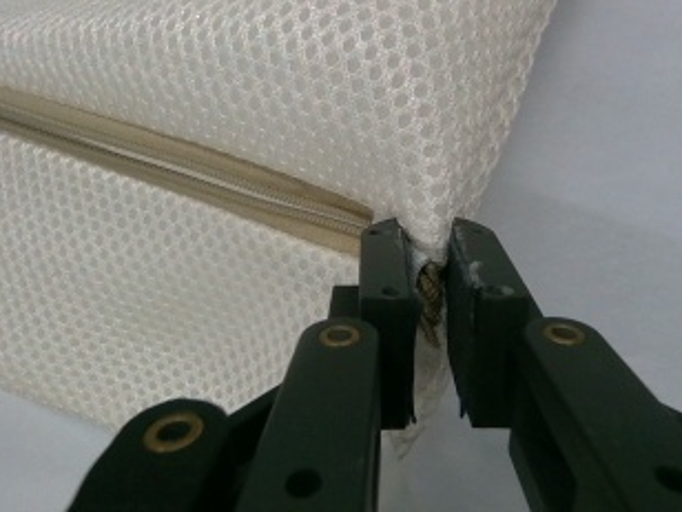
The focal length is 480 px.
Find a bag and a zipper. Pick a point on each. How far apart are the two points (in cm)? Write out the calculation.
Bag: at (182, 127), depth ≈ 12.5 cm
Zipper: at (167, 162), depth ≈ 13.3 cm
Difference in the image plane ≈ 1.1 cm
Depth difference = 13.3 - 12.5 = 0.8 cm
Straight-line distance = sqrt(difference in the image plane^2 + depth difference^2) = sqrt(1.1^2 + 0.8^2) = 1.4 cm
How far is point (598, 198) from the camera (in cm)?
14.1
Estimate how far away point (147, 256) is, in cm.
13.3
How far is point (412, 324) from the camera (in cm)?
7.6
